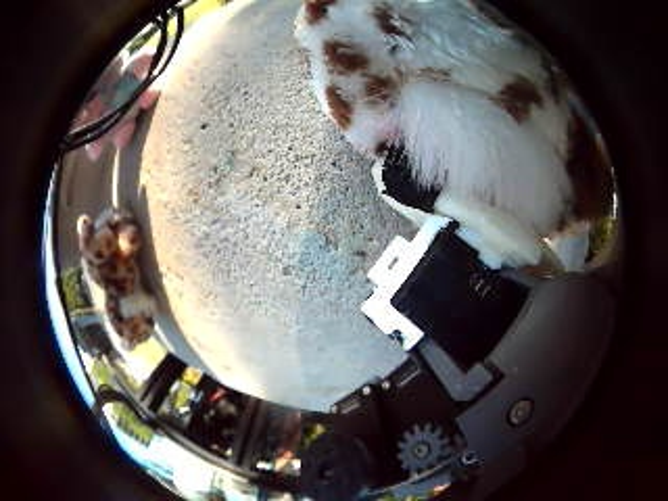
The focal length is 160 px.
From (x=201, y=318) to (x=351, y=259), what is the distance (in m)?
0.145

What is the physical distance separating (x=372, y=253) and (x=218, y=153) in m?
0.104

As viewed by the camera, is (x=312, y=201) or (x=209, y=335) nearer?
(x=312, y=201)

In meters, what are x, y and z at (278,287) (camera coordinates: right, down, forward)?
(-0.033, 0.025, 0.093)

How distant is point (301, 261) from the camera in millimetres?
87

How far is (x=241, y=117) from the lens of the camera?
63 mm

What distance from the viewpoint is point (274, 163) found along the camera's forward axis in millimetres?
71

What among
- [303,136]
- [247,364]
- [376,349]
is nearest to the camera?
[303,136]

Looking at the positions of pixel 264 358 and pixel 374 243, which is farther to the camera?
pixel 264 358

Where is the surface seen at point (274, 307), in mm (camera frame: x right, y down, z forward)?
(-39, 41, 99)

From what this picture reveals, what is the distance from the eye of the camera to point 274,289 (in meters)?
0.094

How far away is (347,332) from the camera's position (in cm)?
10.4

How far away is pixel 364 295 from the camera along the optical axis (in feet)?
0.305

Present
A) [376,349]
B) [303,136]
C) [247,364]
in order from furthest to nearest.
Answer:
[247,364] → [376,349] → [303,136]

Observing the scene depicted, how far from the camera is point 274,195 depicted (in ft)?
0.250

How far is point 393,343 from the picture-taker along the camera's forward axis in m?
0.108

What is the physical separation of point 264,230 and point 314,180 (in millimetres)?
38

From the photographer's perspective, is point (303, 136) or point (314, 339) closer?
point (303, 136)

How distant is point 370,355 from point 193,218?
0.545ft

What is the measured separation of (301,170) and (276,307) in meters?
0.085

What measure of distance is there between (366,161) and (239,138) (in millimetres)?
68

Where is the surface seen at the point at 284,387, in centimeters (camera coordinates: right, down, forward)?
(-5.8, 17.1, 14.7)

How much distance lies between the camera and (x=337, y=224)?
8.0 cm
